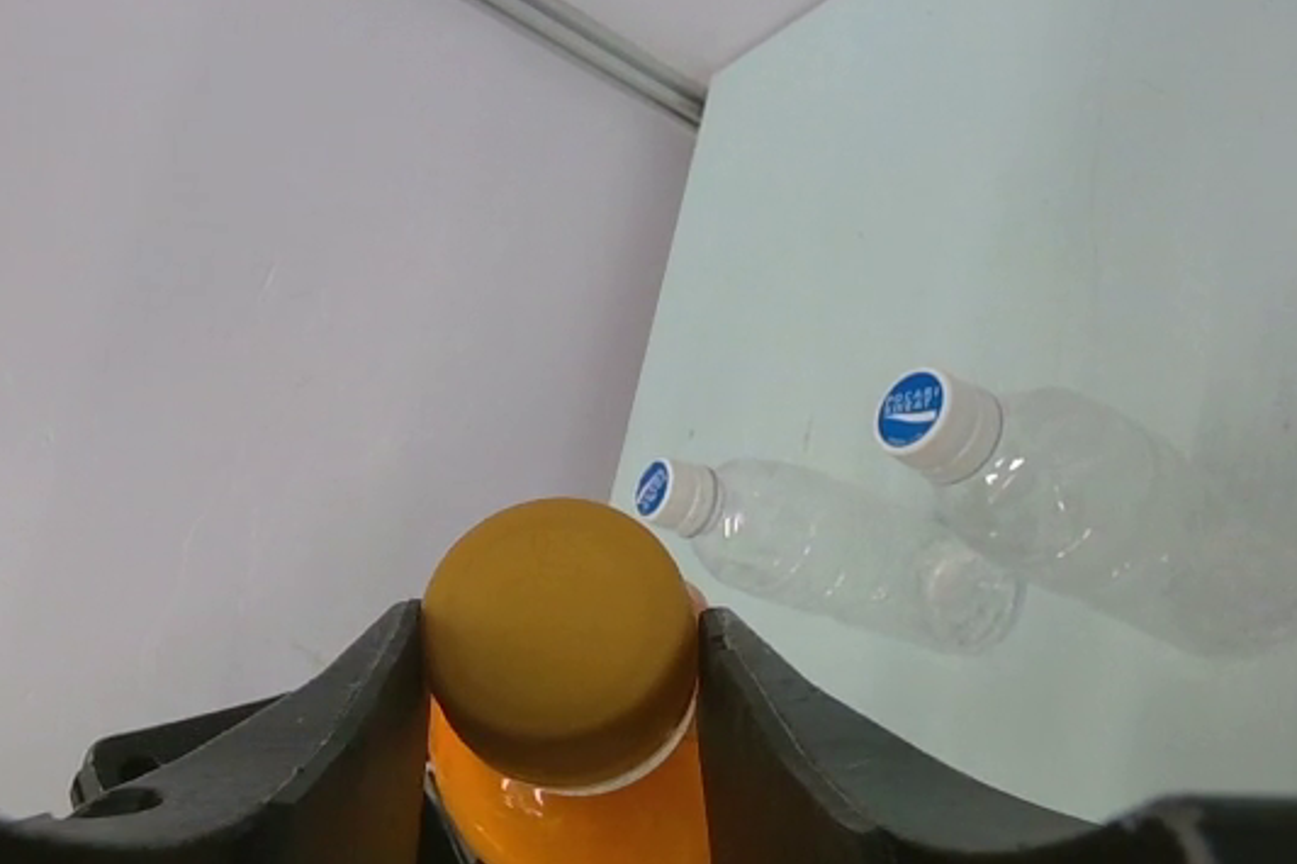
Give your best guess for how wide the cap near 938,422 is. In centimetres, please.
3.6 centimetres, roughly.
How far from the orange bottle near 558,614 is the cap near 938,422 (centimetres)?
Looks like 18.6 centimetres.
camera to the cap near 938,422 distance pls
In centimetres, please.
It's about 27.8 centimetres away.
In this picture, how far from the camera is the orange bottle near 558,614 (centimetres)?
Roughly 13.3 centimetres from the viewpoint.
